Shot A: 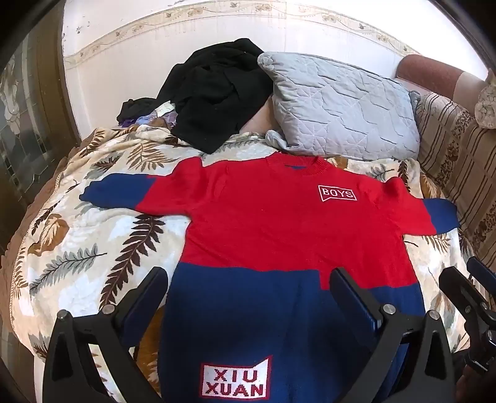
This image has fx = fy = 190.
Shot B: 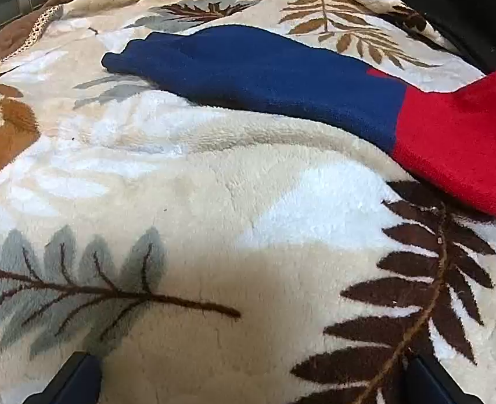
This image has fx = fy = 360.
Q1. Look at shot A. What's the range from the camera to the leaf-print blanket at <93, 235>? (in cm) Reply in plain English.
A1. Its depth is about 27.6 centimeters.

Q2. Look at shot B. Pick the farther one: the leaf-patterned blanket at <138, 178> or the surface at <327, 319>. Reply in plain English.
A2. Farther: the leaf-patterned blanket at <138, 178>

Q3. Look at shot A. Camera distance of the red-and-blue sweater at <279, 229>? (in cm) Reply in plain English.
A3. Somewhere near 30.6 centimeters.

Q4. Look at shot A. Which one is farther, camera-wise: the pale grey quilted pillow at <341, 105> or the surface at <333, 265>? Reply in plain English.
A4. My answer is the pale grey quilted pillow at <341, 105>.

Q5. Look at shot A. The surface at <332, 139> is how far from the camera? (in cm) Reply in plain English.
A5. About 43.6 centimeters.

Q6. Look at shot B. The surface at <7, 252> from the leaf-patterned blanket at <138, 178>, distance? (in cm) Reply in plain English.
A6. That's roughly 6.9 centimeters.

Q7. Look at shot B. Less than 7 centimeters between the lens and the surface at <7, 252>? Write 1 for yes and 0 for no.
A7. 0

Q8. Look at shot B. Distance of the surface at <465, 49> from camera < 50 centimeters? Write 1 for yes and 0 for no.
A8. 1

